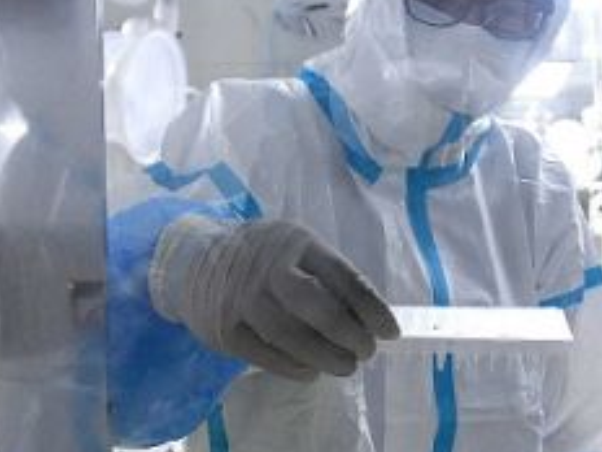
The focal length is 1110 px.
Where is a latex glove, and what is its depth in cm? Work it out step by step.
Position in the image: (268, 297)
Edge pixels: (156, 255), (395, 336)
Size in pixels = √((395 − 156)² + (336 − 255)²) = 252 px
True size ≈ 19.9 cm
Distance = focal length × true size / size in pixels = 1110 × 19.9 / 252 = 87.7 cm
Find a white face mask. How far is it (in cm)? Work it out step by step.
Position in the image: (465, 66)
Edge pixels: (408, 53), (522, 79)
Size in pixels = √((522 − 408)² + (79 − 53)²) = 117 px
True size ≈ 10.9 cm
Distance = focal length × true size / size in pixels = 1110 × 10.9 / 117 = 103.4 cm
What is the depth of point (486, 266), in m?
1.08
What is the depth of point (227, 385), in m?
0.97
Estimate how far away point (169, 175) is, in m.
0.95
